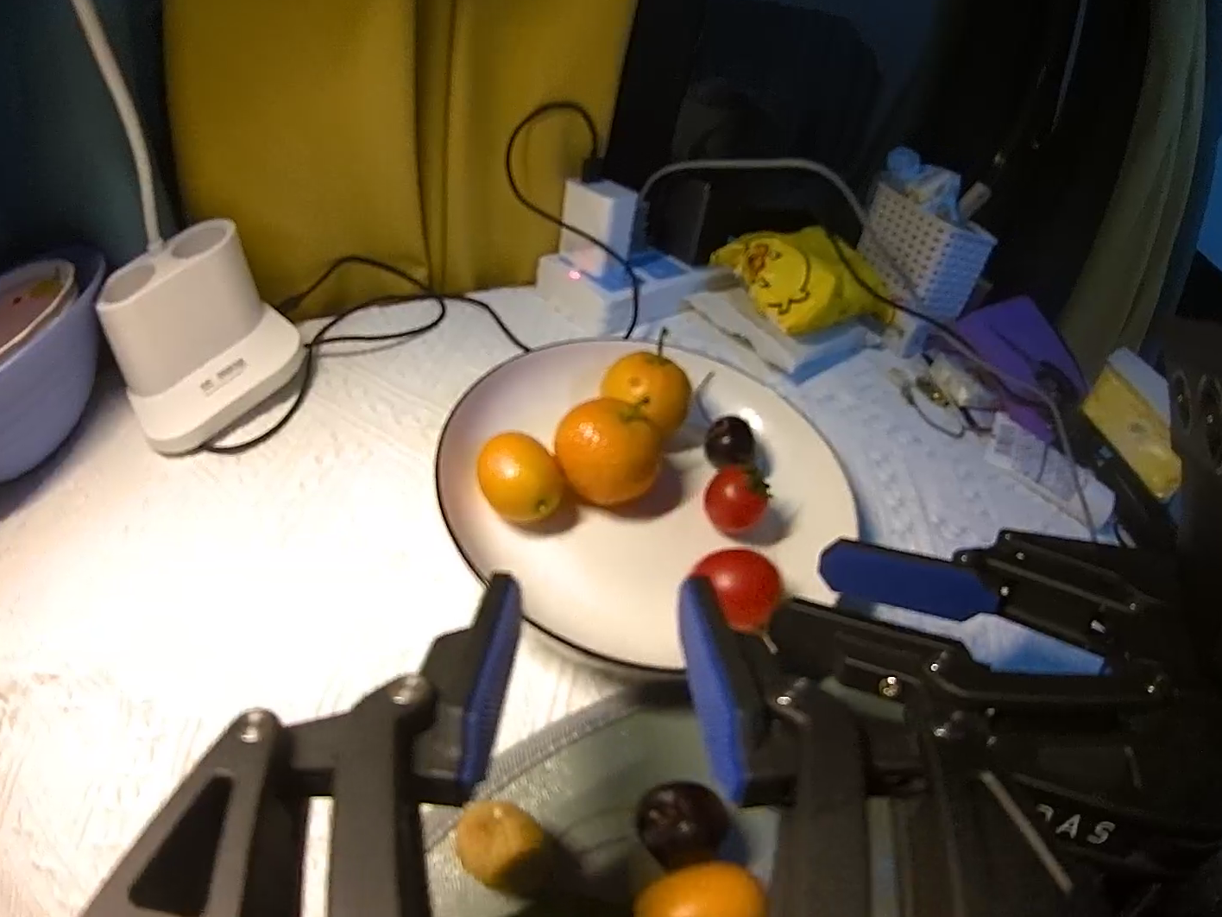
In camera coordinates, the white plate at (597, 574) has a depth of 0.199 meters.
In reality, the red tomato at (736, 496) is 0.027 meters wide.
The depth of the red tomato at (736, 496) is 0.201 meters.
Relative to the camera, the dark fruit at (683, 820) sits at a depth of 0.118 meters.
